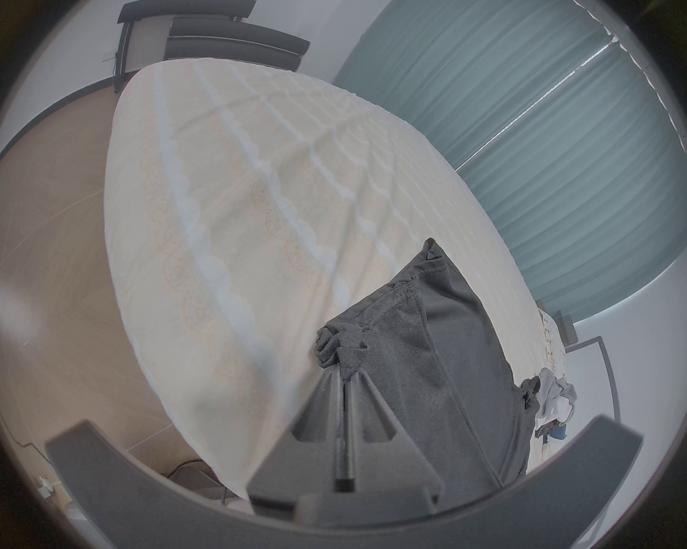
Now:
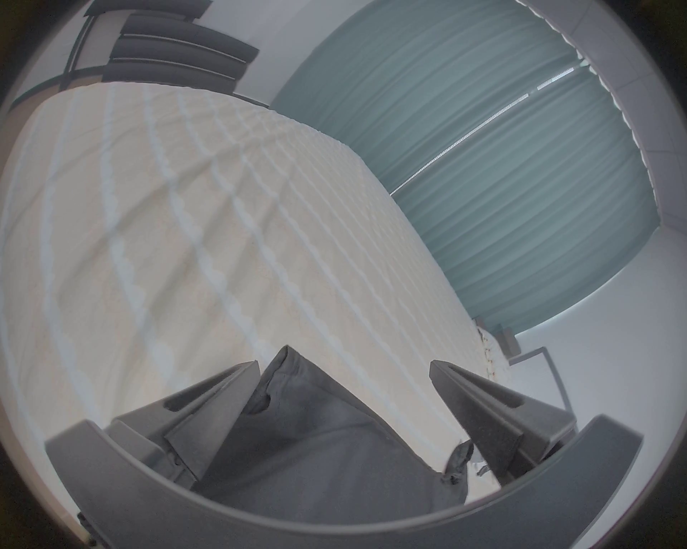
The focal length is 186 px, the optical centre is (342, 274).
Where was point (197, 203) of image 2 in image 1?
[351, 147]
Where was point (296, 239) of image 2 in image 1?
[411, 184]
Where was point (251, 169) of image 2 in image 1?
[368, 135]
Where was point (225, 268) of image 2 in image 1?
[384, 188]
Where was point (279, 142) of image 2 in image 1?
[372, 119]
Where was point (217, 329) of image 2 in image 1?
[391, 219]
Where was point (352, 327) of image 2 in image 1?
[457, 251]
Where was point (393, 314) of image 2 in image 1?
[478, 256]
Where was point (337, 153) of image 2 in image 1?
[408, 132]
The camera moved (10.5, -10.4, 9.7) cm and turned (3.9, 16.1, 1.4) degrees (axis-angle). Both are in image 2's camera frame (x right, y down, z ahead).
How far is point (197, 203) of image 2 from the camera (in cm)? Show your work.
In image 1: (351, 147)
Lens distortion: too large to triangulate
Depth by eye ~ 17.6 cm
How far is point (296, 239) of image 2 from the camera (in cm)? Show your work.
In image 1: (411, 184)
Lens distortion: too large to triangulate
Depth by eye ~ 27.6 cm
